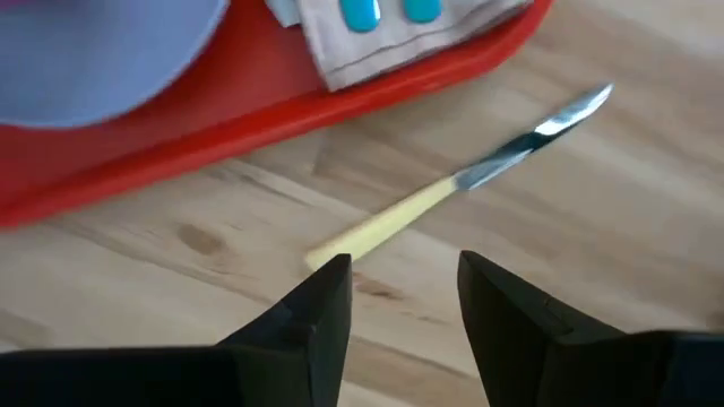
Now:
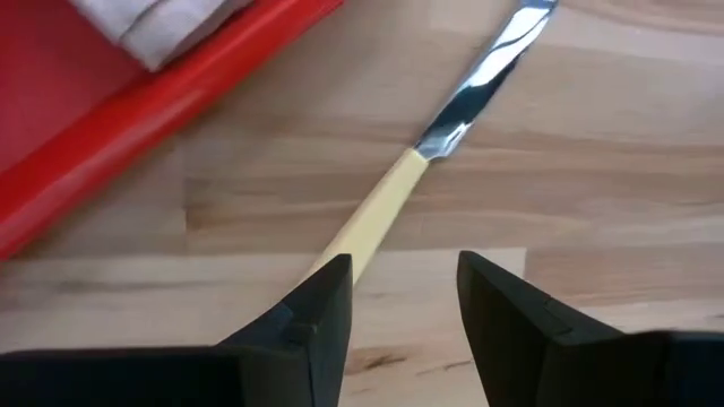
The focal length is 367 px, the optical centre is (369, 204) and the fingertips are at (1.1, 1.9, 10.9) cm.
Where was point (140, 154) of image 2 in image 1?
[308, 130]
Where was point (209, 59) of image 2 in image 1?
[360, 95]
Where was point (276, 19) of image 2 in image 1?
[408, 85]
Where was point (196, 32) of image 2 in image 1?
[359, 81]
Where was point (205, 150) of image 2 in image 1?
[338, 137]
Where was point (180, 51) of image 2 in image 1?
[347, 87]
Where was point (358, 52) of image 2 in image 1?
[445, 113]
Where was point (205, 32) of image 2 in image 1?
[363, 81]
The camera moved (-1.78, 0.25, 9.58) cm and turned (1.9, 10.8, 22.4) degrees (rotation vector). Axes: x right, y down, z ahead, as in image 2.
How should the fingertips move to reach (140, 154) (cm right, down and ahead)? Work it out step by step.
In image 1: (308, 130)
Lens distortion: small
Corrected for the turn = (308, 130) rotated by (-1.9, -10.8, -22.4) degrees = (213, 183)
Shift in x = 213 - 140 = 73 px
Pixels from centre = 213 - 369 = -156 px
Depth = (focal length · move right - pixels from centre · move ahead) / shift = (367 · (-1.78) - (-156) · 9.58) / 73 = (-653.26 - (-1494.48)) / 73 = 841.22 / 73 = 11.5 cm
Right of the camera = (x - centre x) · depth / focal length = (140 - 369) · 11.5 / 367 = -7.2 cm
Down from the camera = (y - centre y) · depth / focal length = (154 - 204) · 11.5 / 367 = -1.6 cm
From the fingertips = (right, down, depth) - fingertips = (-7.2, -1.6, 11.5) - (1.1, 1.9, 10.9) = (-8.3, -3.5, 0.6) cm
Would the fingertips close on that exact spot? no
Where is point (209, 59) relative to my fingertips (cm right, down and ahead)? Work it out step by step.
In image 1: (360, 95)
Lens distortion: small
Corrected for the turn = (360, 95) rotated by (-1.9, -10.8, -22.4) degrees = (252, 130)
Shift in y = 130 - 59 = 71 px
Pixels from centre = 130 - 204 = -74 px
Depth = (focal length · move down - pixels from centre · move ahead) / shift = (367 · 0.25 - (-74) · 9.58) / 71 = (91.75 - (-708.92)) / 71 = 800.67 / 71 = 11.3 cm
Right of the camera = (x - centre x) · depth / focal length = (209 - 369) · 11.3 / 367 = -4.9 cm
Down from the camera = (y - centre y) · depth / focal length = (59 - 204) · 11.3 / 367 = -4.5 cm
From the fingertips = (right, down, depth) - fingertips = (-4.9, -4.5, 11.3) - (1.1, 1.9, 10.9) = (-6.0, -6.4, 0.4) cm
Would the fingertips close on that exact spot? no
